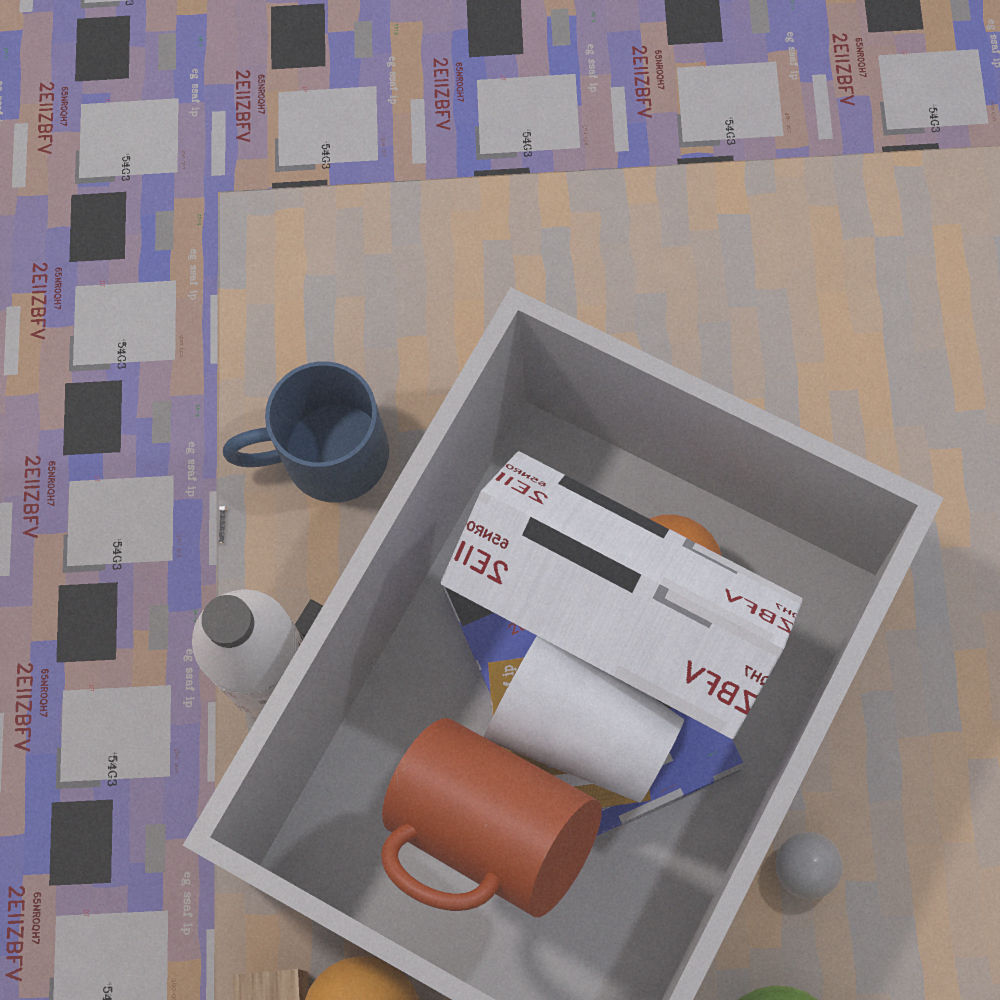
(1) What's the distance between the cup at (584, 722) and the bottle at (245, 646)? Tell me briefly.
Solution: Approximately 0.214 m.
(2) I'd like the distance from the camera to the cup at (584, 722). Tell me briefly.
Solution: 1.052 m.
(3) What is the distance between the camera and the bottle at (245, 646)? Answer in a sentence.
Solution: It's about 1.093 m away.
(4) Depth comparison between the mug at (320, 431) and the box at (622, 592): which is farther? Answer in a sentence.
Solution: The mug is more distant.
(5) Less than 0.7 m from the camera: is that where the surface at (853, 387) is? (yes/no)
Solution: No
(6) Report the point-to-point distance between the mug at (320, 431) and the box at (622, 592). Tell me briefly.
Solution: roughly 0.340 m
